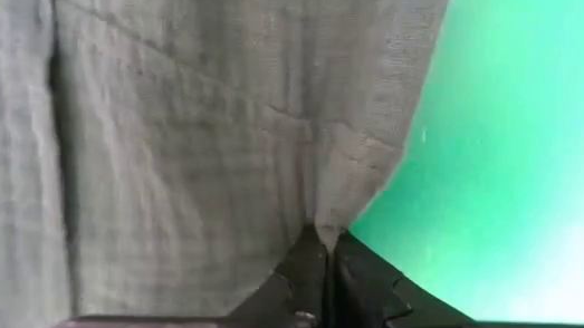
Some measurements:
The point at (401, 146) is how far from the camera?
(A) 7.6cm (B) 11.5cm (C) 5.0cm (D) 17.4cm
B
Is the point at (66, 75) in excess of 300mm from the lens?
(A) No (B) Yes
A
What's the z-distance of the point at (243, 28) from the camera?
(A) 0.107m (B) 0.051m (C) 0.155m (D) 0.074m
A
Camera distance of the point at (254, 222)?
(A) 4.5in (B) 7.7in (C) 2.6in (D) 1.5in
A
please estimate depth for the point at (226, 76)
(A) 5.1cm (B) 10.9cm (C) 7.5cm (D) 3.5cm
B
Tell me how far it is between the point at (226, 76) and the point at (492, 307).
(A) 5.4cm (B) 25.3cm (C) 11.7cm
C
